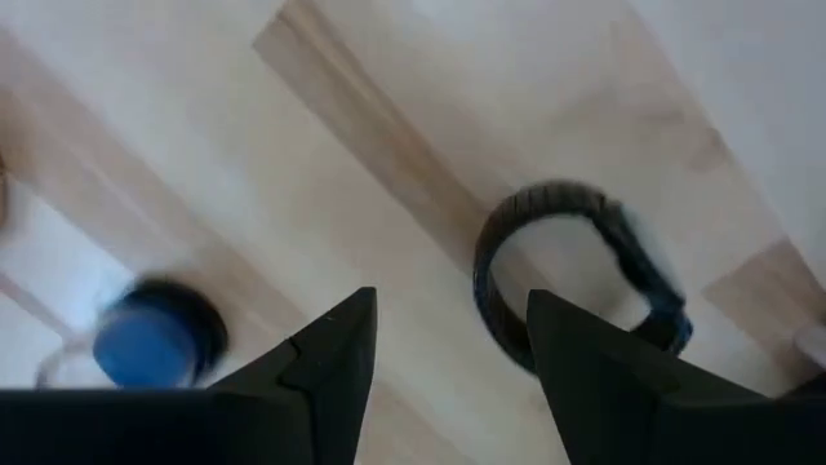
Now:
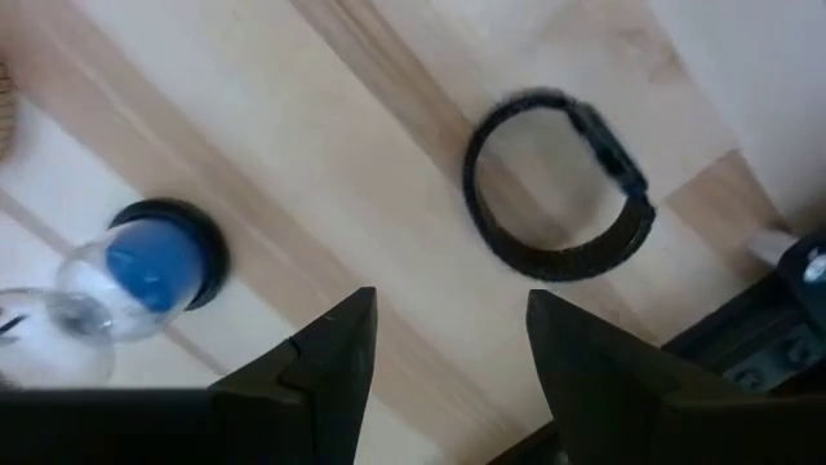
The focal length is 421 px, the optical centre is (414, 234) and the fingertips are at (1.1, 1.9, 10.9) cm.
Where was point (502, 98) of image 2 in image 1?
[520, 190]
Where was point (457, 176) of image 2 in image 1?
[468, 264]
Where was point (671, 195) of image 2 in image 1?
[709, 286]
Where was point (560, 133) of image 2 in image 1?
[584, 233]
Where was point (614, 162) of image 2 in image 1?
[639, 275]
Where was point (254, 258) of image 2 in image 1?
[251, 340]
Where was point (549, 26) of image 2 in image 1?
[573, 111]
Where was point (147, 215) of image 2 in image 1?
[143, 299]
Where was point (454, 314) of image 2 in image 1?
[459, 405]
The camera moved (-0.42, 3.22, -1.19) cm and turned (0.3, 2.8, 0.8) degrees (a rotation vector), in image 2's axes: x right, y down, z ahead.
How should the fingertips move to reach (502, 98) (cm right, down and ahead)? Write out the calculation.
In image 1: (520, 190)
Lens distortion: small
With the camera's turn undone = (520, 190) rotated by (-0.3, -2.8, -0.8) degrees = (498, 191)
Shift in y = 191 − 98 = 93 px
Pixels from centre = 191 − 234 = -43 px
Depth = (focal length × move down − pixels from centre × move ahead) ÷ shift = (421 × 3.22 − (-43) × (-1.19)) ÷ 93 = (1355.62 − 51.17) ÷ 93 = 1304.45 ÷ 93 = 14.0 cm
Right of the camera = (x − centre x) × depth ÷ focal length = (502 − 414) × 14.0 ÷ 421 = 2.9 cm
Down from the camera = (y − centre y) × depth ÷ focal length = (98 − 234) × 14.0 ÷ 421 = -4.5 cm
Offset = (right, down, depth) − fingertips = (2.9, -4.5, 14.0) − (1.1, 1.9, 10.9) = (1.8, -6.4, 3.1) cm
Would the fingertips close on that exact spot? no
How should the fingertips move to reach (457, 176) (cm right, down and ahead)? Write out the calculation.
In image 1: (468, 264)
Lens distortion: small
With the camera's turn undone = (468, 264) rotated by (-0.3, -2.8, -0.8) degrees = (448, 265)
Shift in y = 265 − 176 = 89 px
Pixels from centre = 265 − 234 = 31 px
Depth = (focal length × move down − pixels from centre × move ahead) ÷ shift = (421 × 3.22 − 31 × (-1.19)) ÷ 89 = (1355.62 − (-36.89)) ÷ 89 = 1392.51 ÷ 89 = 15.6 cm
Right of the camera = (x − centre x) × depth ÷ focal length = (457 − 414) × 15.6 ÷ 421 = 1.6 cm
Down from the camera = (y − centre y) × depth ÷ focal length = (176 − 234) × 15.6 ÷ 421 = -2.1 cm
Offset = (right, down, depth) − fingertips = (1.6, -2.1, 15.6) − (1.1, 1.9, 10.9) = (0.5, -4.0, 4.7) cm
Would the fingertips close on that exact spot? no
